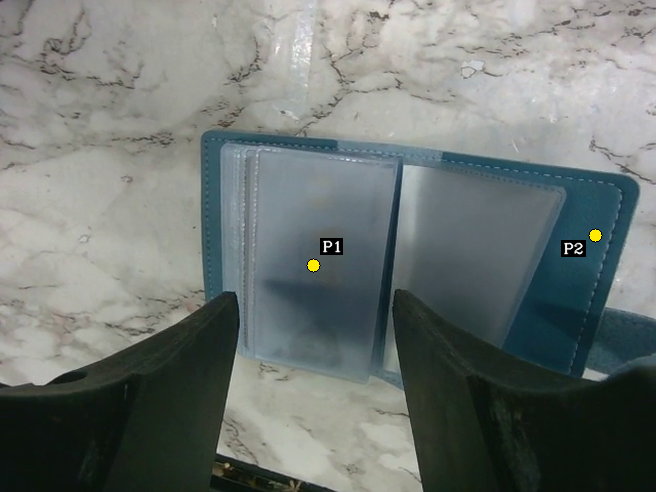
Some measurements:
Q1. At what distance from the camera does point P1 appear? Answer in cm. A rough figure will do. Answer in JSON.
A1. {"estimate_cm": 16}

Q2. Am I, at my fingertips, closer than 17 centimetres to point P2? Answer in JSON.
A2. {"estimate": true}

